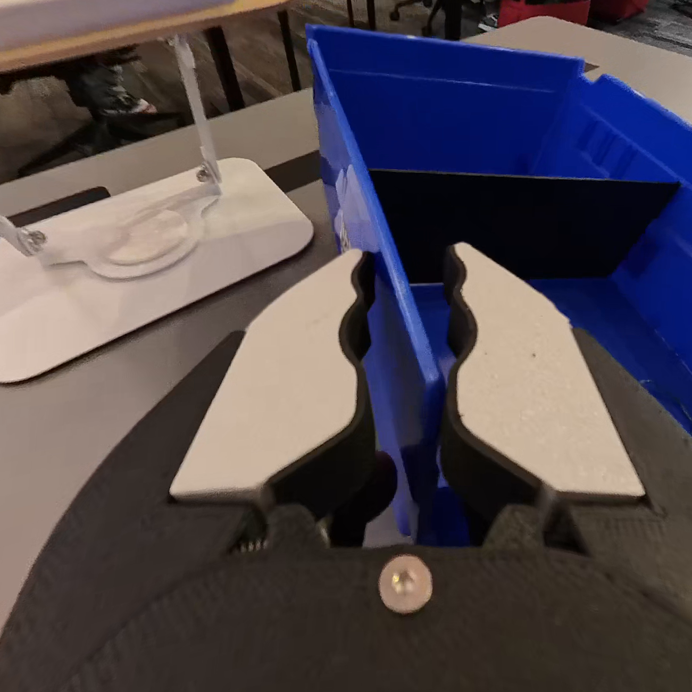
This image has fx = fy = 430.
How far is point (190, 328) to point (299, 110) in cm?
31.2 centimetres
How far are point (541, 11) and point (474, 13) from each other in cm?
91.0 centimetres
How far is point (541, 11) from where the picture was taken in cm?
191.0 centimetres
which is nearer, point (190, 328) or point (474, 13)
Point (190, 328)
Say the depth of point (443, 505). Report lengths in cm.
13.1 centimetres
